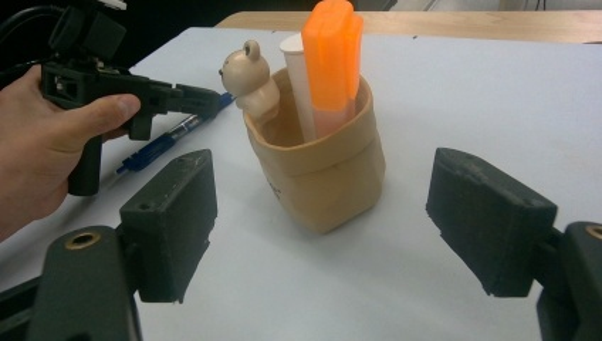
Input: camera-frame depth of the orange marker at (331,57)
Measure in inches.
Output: 4.4
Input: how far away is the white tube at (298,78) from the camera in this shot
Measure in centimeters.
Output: 16.6
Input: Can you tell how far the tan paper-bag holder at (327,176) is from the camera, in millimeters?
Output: 154
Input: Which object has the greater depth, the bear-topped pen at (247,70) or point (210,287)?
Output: point (210,287)
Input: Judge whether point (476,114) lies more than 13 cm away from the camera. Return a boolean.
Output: true
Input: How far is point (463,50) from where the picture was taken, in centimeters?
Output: 28.5
